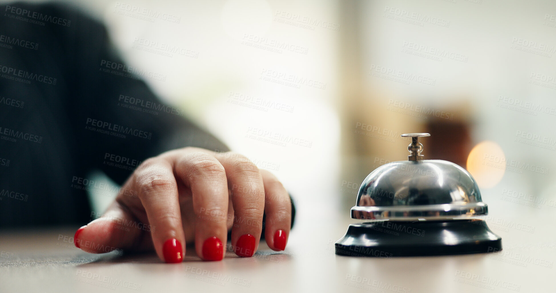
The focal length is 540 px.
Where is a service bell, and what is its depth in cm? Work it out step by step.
Position in the image: (419, 210)
Endpoints: (352, 213), (487, 206)
Size in pixels = √((487 - 352)² + (213 - 206)²) = 135 px
True size ≈ 7.0 cm
Distance = focal length × true size / size in pixels = 540 × 7.0 / 135 = 28.0 cm
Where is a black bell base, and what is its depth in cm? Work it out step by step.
Position in the image: (417, 239)
Endpoints: (335, 244), (499, 237)
Size in pixels = √((499 - 335)² + (244 - 237)²) = 164 px
True size ≈ 8.4 cm
Distance = focal length × true size / size in pixels = 540 × 8.4 / 164 = 27.7 cm
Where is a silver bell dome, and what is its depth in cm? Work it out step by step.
Position in the image: (418, 190)
Endpoints: (358, 192), (478, 189)
Size in pixels = √((478 - 358)² + (192 - 189)²) = 120 px
True size ≈ 6.3 cm
Distance = focal length × true size / size in pixels = 540 × 6.3 / 120 = 28.4 cm
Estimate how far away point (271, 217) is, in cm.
33.9
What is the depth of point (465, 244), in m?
0.276
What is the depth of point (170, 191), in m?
0.313
